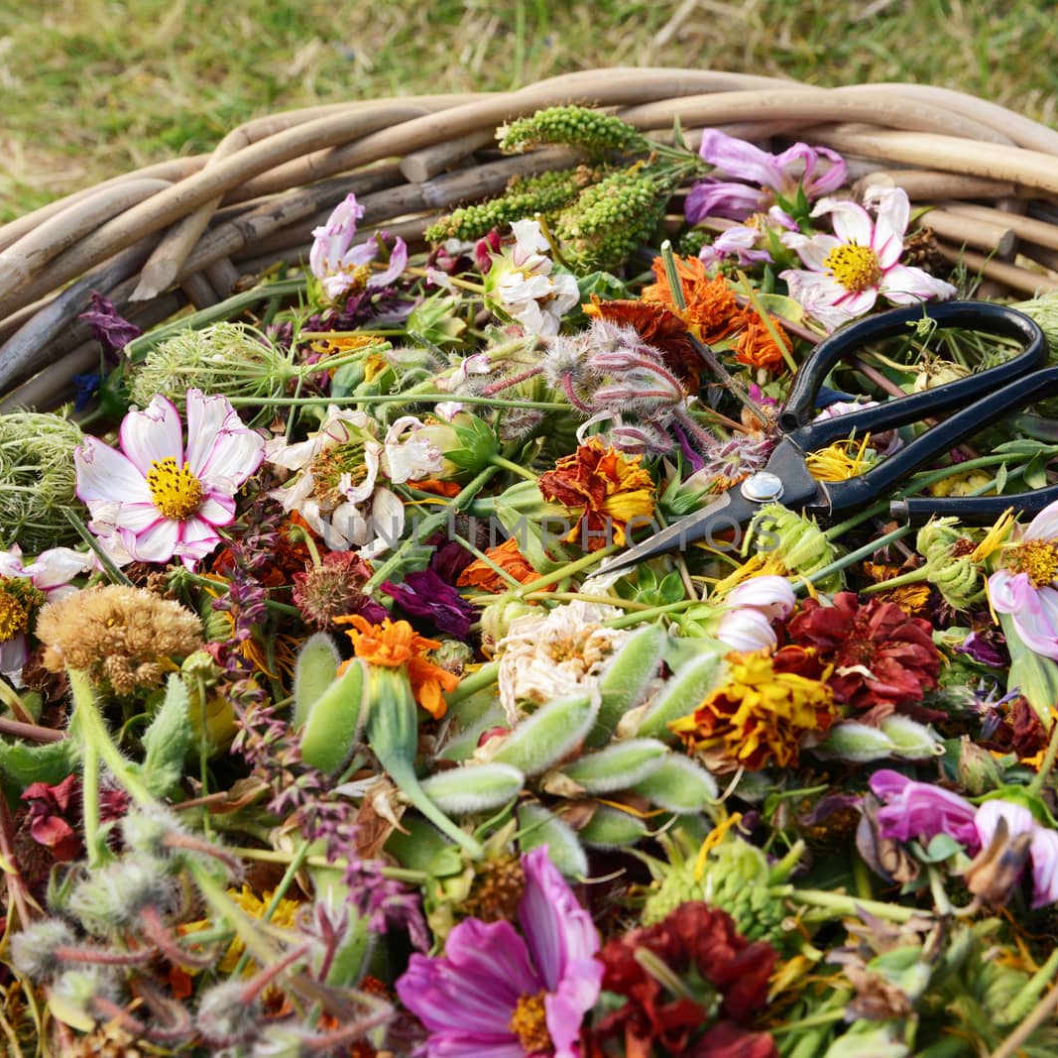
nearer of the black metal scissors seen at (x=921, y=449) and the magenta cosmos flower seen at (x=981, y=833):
The magenta cosmos flower.
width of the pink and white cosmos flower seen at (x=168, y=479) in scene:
5.5 centimetres.
